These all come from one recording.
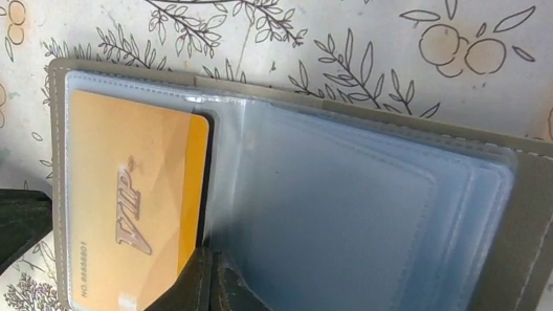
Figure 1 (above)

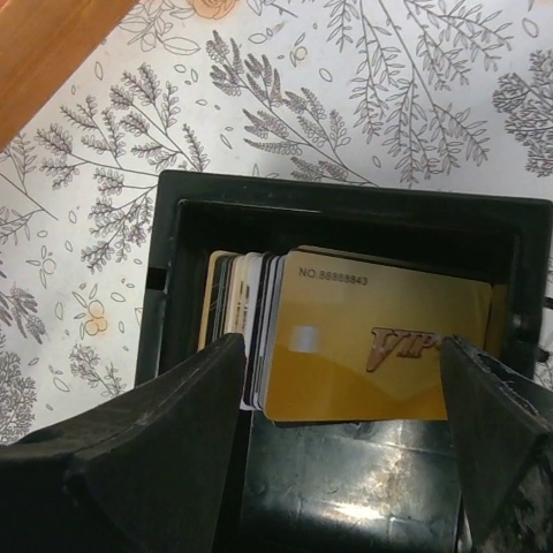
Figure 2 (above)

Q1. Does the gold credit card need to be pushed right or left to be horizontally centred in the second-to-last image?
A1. Right

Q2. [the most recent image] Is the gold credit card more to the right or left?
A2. Right

